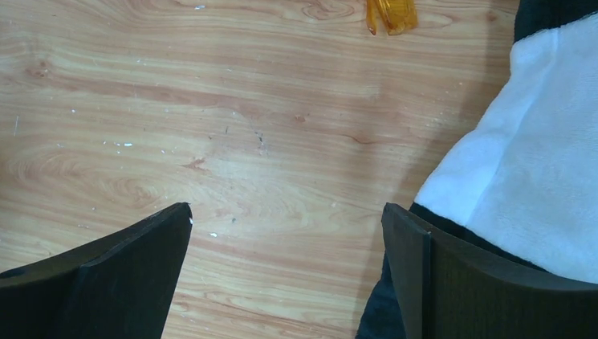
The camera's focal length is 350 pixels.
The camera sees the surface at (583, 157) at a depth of 0.18 meters.
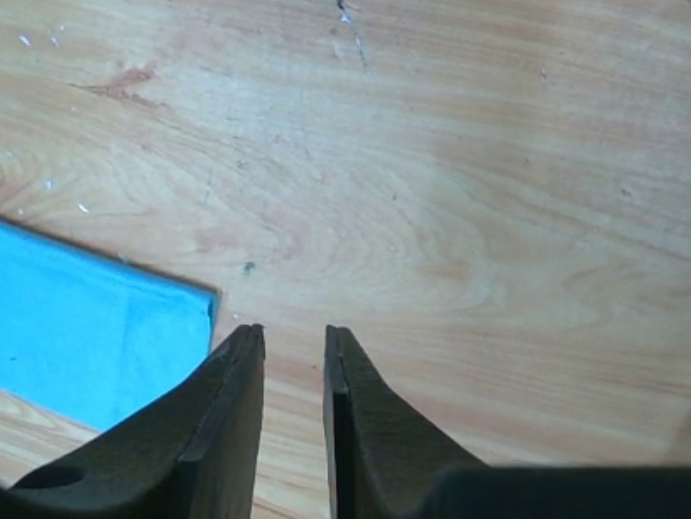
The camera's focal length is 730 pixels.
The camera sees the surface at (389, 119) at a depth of 0.20 meters.
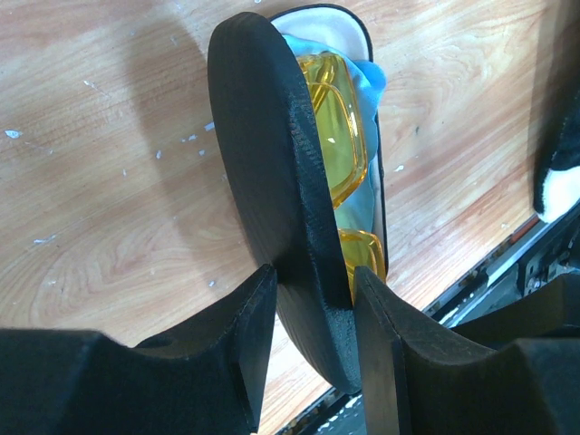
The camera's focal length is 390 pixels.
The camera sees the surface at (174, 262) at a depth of 0.18 meters.
